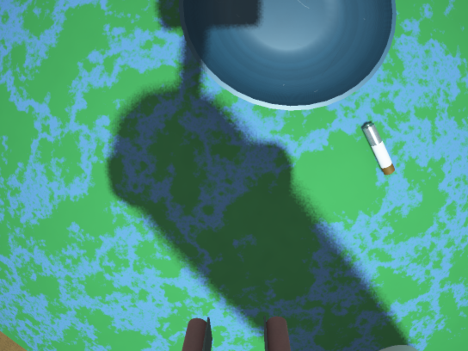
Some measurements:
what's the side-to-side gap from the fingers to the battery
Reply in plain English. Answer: The sideways correction needed to align the end effector with the battery is 0.108 m right.
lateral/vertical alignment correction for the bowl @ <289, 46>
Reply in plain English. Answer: Relative to where the gripper currently aims, the bowl lies 0.036 m right and 0.141 m up.
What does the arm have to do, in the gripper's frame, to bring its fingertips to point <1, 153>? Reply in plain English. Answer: For the jaws to reach point <1, 153>, they need to travel 0.234 m left, 0.068 m up and 0.133 m forward.
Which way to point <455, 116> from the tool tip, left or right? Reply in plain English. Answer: Relative to the gripper, point <455, 116> is on the right.
